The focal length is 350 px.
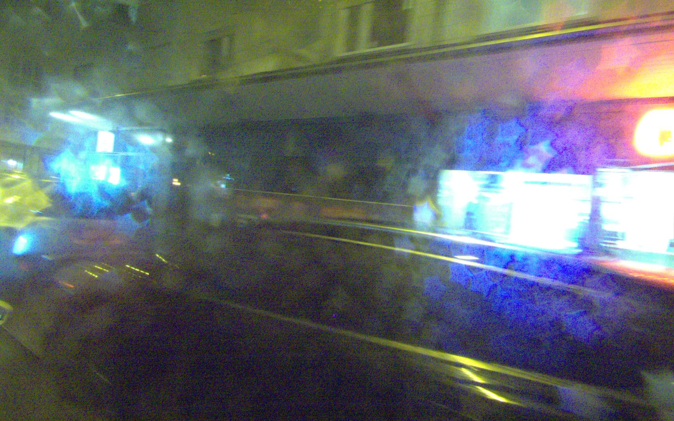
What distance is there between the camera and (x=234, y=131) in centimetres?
981

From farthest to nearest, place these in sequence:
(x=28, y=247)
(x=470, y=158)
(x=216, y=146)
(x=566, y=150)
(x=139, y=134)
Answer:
(x=139, y=134) > (x=216, y=146) > (x=470, y=158) > (x=566, y=150) > (x=28, y=247)

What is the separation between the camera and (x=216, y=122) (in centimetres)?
1006

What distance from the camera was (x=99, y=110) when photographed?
1068 cm

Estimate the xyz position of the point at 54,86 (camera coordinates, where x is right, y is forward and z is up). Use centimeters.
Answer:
(-2047, 2501, 929)

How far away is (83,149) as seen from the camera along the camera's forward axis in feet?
47.2

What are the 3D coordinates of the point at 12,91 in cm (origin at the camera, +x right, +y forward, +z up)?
(-2181, 2313, 827)

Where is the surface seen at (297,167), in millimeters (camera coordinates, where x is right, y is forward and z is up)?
(-1606, 13608, 1993)

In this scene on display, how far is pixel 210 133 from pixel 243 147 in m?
1.58

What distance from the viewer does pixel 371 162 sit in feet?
24.4

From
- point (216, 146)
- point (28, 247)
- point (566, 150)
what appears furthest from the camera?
point (216, 146)

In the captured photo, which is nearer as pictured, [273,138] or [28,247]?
[28,247]

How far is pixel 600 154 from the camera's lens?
17.6ft

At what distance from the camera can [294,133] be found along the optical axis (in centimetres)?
864

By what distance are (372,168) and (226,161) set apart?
5607mm

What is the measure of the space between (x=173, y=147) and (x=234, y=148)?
290cm

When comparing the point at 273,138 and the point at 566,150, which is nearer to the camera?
the point at 566,150

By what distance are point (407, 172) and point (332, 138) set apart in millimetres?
2011

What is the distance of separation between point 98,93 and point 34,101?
18982 mm

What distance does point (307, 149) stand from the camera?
27.3 feet

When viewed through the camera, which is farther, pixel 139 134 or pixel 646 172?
pixel 139 134

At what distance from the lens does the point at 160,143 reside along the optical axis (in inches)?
453

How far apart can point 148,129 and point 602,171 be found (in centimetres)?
1144
